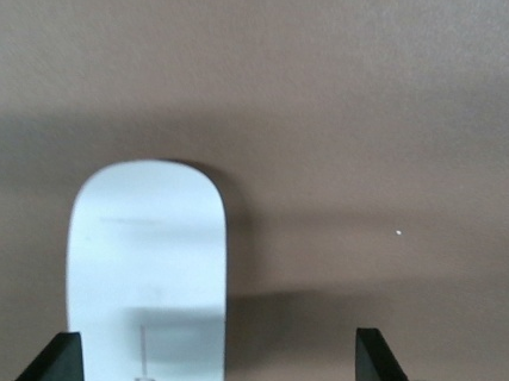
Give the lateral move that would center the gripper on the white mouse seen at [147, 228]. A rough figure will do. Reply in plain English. Measured sideways from the fingers, the position of the white mouse seen at [147, 228] is 1 in left.
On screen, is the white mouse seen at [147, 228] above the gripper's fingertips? Yes.
